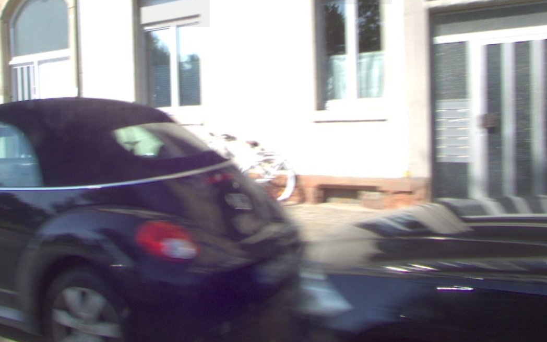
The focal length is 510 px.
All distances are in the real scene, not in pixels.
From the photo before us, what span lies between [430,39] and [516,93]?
1.15 meters

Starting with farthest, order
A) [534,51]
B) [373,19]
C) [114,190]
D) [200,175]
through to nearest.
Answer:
[373,19], [534,51], [200,175], [114,190]

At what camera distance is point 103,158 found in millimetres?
2805

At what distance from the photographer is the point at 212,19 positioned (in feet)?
25.2

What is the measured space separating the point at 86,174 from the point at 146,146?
46cm

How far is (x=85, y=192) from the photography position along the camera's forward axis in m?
2.65

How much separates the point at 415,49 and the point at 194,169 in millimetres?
4386

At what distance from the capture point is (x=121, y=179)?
2742 mm

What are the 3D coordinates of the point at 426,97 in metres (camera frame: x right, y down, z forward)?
(1.86, -0.88, 6.62)

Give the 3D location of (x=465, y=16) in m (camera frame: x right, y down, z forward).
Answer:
(2.31, -1.82, 6.51)

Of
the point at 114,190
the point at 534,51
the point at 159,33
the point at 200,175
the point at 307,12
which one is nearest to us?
the point at 114,190

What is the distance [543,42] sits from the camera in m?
6.15

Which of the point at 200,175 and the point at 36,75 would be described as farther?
the point at 36,75

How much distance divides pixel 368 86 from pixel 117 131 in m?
4.76

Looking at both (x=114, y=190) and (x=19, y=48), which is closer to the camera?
(x=114, y=190)

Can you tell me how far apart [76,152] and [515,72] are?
5.36 metres

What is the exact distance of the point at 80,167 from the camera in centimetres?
277

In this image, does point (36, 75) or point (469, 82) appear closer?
point (469, 82)

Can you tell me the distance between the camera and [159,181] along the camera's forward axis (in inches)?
109

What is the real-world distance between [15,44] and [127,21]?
3.49 metres

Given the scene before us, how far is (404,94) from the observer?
6638mm

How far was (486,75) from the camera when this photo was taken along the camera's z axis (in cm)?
646

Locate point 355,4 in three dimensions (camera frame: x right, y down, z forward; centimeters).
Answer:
(109, -217, 703)
